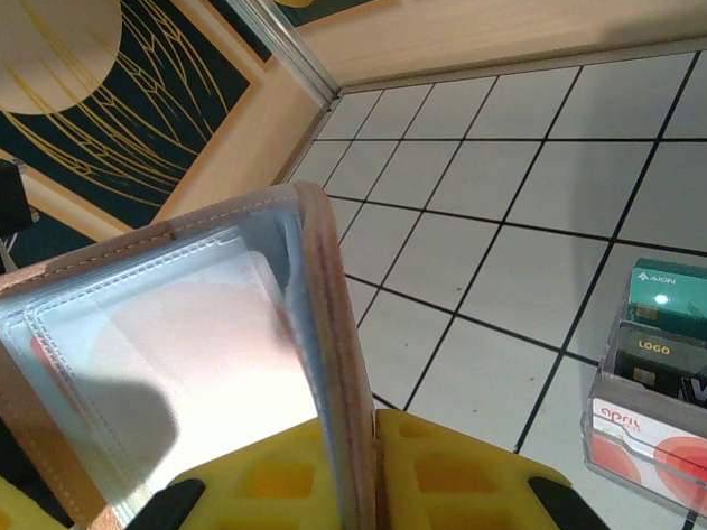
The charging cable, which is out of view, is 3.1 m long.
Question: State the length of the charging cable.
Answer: 3.1 m

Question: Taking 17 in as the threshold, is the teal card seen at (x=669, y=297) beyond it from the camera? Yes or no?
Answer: No.

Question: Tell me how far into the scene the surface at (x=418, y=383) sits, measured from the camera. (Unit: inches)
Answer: The surface at (x=418, y=383) has a depth from the camera of 15.3 in.

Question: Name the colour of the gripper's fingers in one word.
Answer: Yellow

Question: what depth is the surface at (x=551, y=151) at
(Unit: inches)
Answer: The surface at (x=551, y=151) sits 16.9 in from the camera.

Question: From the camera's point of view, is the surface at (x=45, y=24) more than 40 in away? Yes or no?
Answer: No.

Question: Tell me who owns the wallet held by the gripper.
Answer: I can't tell who owns the wallet from this photo.

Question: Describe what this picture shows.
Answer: A gripper with yellow fingers holds an open brown wallet with clear plastic sleeves above a white tiled surface, with a clear holder of cards at the right and dark panels with gold line patterns behind.

